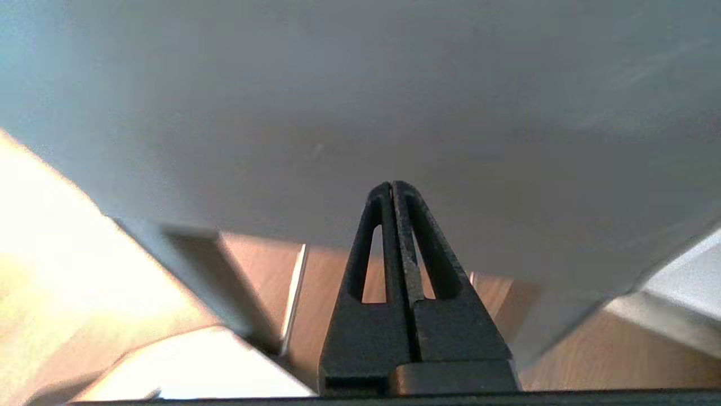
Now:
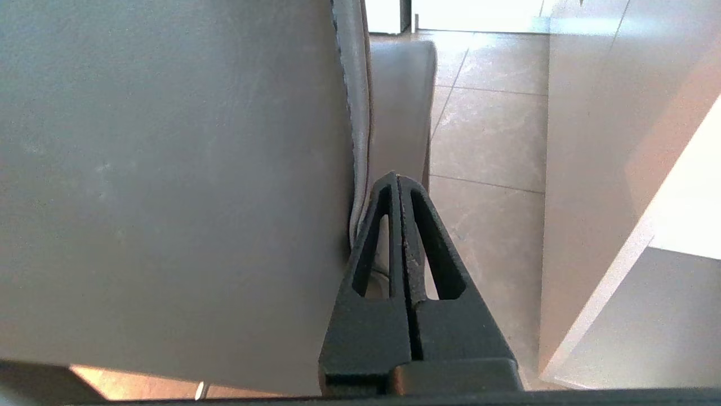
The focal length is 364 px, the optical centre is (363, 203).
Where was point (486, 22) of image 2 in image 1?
out of view
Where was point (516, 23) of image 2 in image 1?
out of view
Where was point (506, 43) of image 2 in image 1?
out of view
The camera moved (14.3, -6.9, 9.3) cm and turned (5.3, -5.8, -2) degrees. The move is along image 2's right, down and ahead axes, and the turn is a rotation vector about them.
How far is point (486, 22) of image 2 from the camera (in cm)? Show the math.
Match in image 1: out of view, so can't triangulate
Depth by eye ≈ 146.3 cm
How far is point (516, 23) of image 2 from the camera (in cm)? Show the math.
Match in image 1: out of view, so can't triangulate
Depth by eye ≈ 142.4 cm
